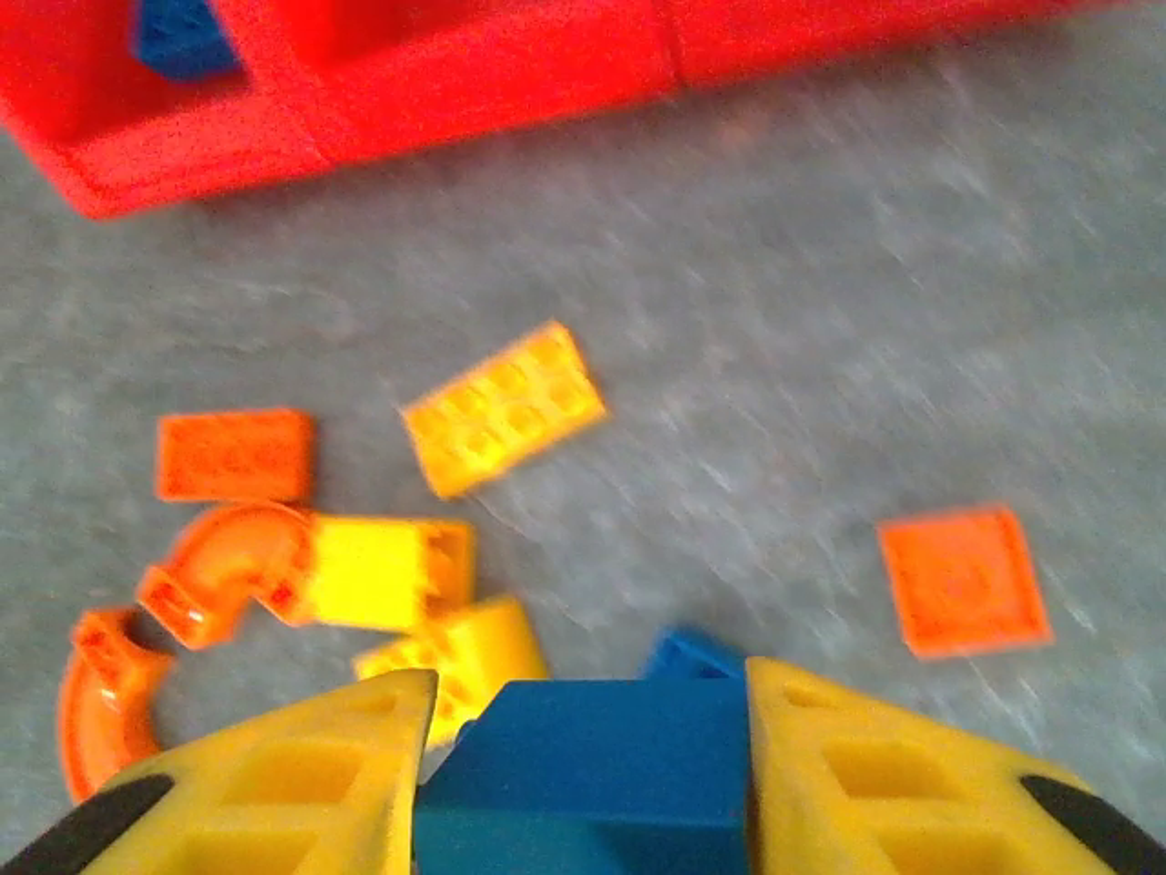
- How wide is the small orange square at column 964, row 578, for grasping purposes?
(A) 3.3 centimetres
(B) 2.0 centimetres
(C) 9.2 centimetres
(D) 5.5 centimetres
- A
- What's the span of the yellow-orange studded brick at column 503, row 407 along its longest direction?
(A) 4.1 centimetres
(B) 6.6 centimetres
- B
- How wide do my fingers need to spread to hold the yellow-orange studded brick at column 503, row 407?
(A) 3.4 centimetres
(B) 2.3 centimetres
- A
- Would a ruler show the flat orange plate at column 232, row 454 as wider than 1.7 centimetres?
(A) No
(B) Yes
- B
- From the camera's point of view, which is nearer: the small orange square at column 964, row 578 or the flat orange plate at column 232, row 454?
(A) the small orange square
(B) the flat orange plate
- A
- I want to know how far the yellow-orange studded brick at column 503, row 407 is from the camera.
(A) 23.0 centimetres
(B) 15.1 centimetres
- A
- How far back from the lens is the yellow block at column 379, row 569?
(A) 21.4 centimetres
(B) 2.2 centimetres
(C) 4.7 centimetres
(D) 10.0 centimetres
- A
- Can you tell how far the blue brick at column 583, row 793 is from the camera?
(A) 5.2 centimetres
(B) 2.4 centimetres
(C) 7.8 centimetres
(D) 3.5 centimetres
- C
